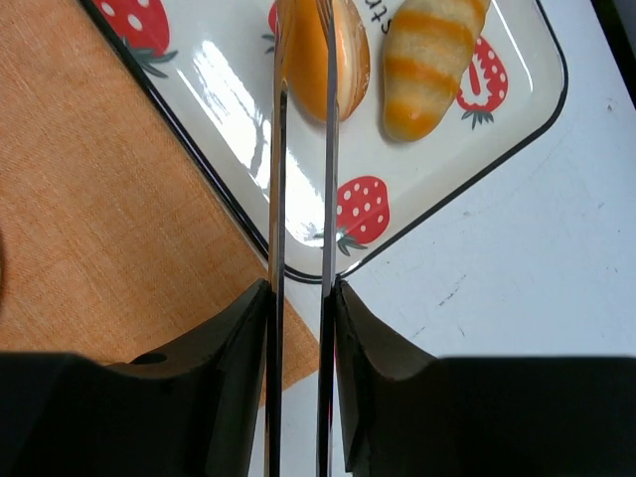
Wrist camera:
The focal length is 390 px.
In which direction, left or right, would the croissant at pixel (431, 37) travel across the frame if it were brought toward the middle? Format: JSON
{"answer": "left"}
Suppose a sheet of paper hides the photo's right half. Would most of the croissant be hidden? Format: JSON
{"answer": "yes"}
To slide the glossy strawberry-print tray at pixel (200, 55) toward the centre of the photo, which side of it should you push on, left or right? Format: JSON
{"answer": "left"}
Nudging the glossy strawberry-print tray at pixel (200, 55) so it sits nearer the image's vertical centre line means moving it which way, left or right? Format: JSON
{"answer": "right"}
